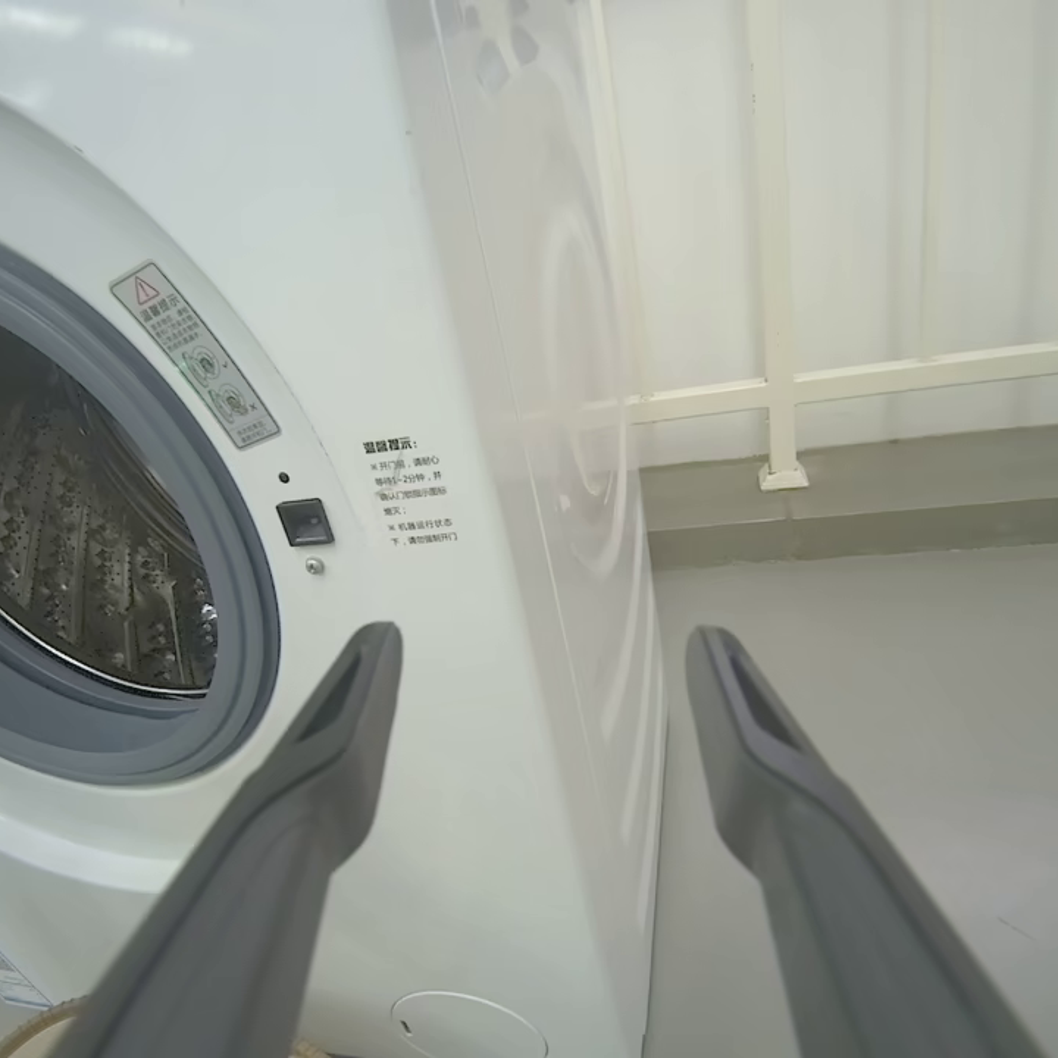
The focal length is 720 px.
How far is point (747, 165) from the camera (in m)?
0.906
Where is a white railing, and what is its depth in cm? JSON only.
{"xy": [800, 391], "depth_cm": 99.2}
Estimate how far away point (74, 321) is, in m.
0.293
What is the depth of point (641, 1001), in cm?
48.6
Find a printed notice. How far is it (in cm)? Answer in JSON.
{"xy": [147, 296], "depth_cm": 28.1}
